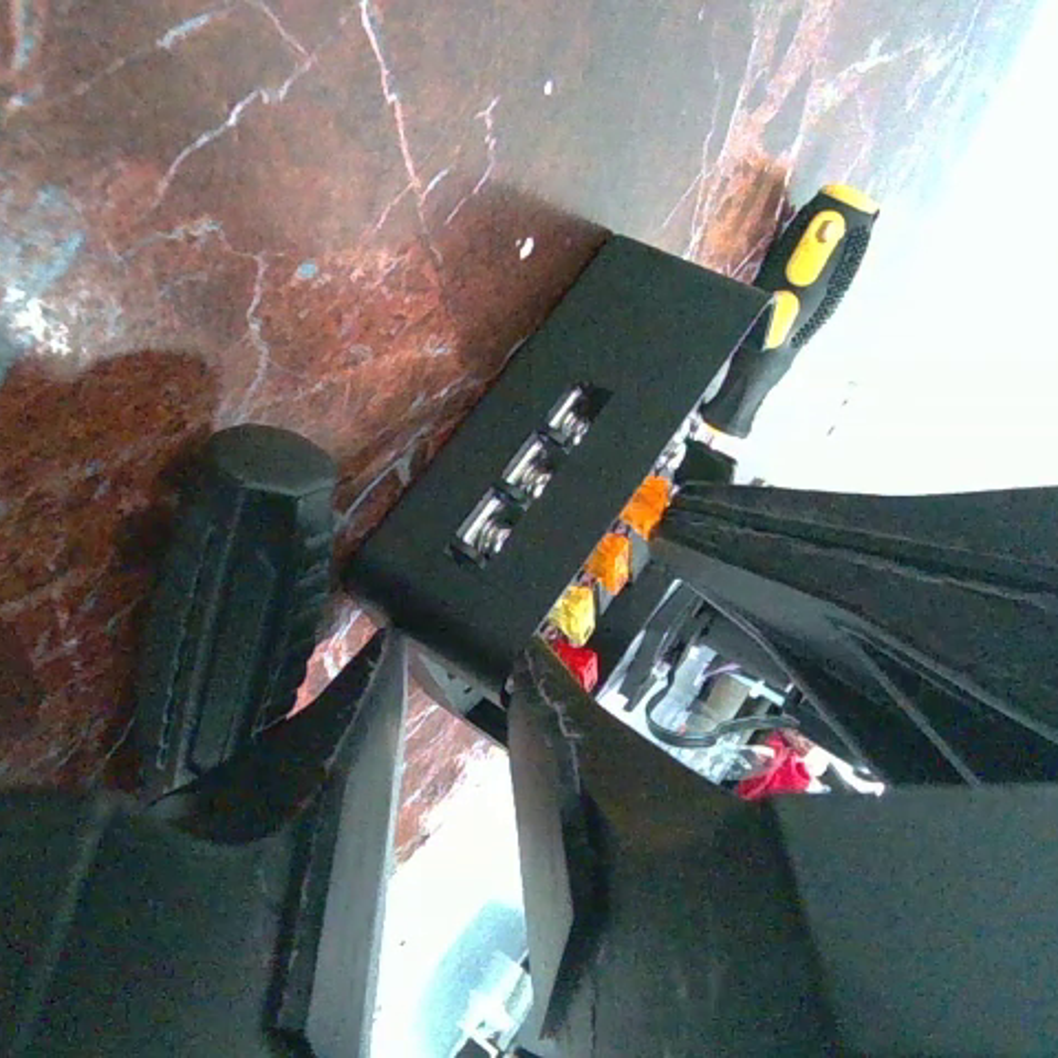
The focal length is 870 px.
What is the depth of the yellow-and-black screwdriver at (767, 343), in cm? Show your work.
Actual size ≈ 8.1 cm
Opposite edges: (721, 430), (852, 188)
Size in pixels = sqrt((852 - 721)^2 + (430 - 188)^2) = 275 px
Distance from the camera = focal length * actual size / size in pixels = 870 * 8.1 / 275 = 25.6 cm
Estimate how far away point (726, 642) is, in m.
0.492
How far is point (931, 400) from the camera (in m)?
0.679
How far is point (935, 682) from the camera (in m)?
0.128
